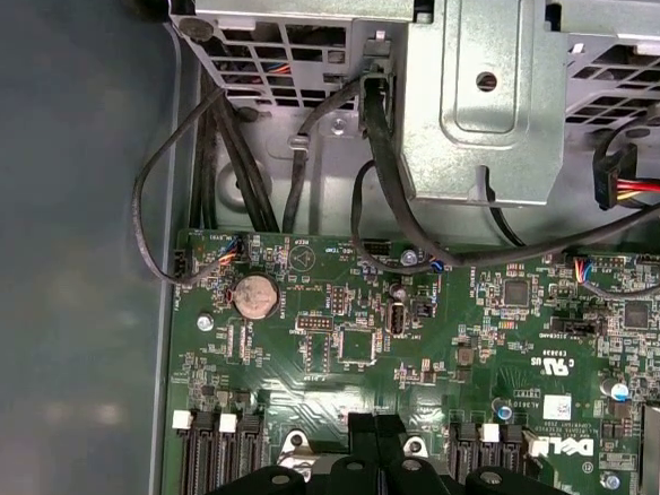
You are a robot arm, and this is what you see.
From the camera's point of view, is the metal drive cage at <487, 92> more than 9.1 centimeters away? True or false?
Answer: True.
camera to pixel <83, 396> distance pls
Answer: 14.7 centimeters.
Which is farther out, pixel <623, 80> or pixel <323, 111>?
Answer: Pixel <323, 111>.
